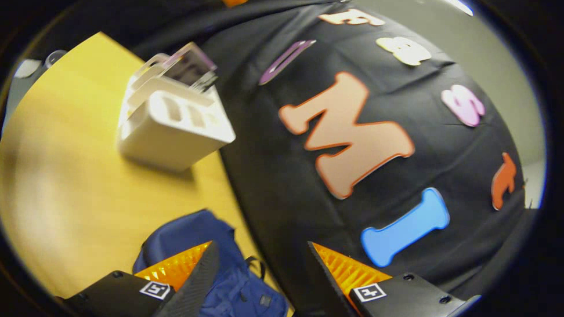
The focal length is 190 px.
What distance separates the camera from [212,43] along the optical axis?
90.0 cm

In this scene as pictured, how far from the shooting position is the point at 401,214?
1.404ft

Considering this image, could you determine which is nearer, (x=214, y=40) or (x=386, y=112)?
(x=386, y=112)

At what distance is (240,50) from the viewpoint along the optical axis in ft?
2.570

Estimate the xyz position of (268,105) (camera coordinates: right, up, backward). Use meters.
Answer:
(-0.046, 0.223, -0.652)

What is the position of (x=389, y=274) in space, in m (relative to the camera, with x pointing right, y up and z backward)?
(0.332, -0.388, -0.376)

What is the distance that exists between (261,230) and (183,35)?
1402 millimetres

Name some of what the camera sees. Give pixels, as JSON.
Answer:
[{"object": "bookshelf", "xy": [170, 119]}, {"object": "yellow wooden table", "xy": [71, 182]}, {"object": "schoolbag", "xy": [222, 287]}]

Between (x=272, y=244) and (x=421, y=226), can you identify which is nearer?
(x=421, y=226)

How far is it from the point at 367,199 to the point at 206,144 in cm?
45.4

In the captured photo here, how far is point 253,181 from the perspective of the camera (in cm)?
62.7

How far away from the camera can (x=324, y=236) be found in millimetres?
485

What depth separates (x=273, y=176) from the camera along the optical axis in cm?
59.2

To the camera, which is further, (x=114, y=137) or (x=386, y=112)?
(x=386, y=112)

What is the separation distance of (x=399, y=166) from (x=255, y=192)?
18.71 inches

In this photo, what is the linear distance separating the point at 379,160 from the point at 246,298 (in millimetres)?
532

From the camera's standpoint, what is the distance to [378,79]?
54.0 cm

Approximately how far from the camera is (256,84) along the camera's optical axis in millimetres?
697
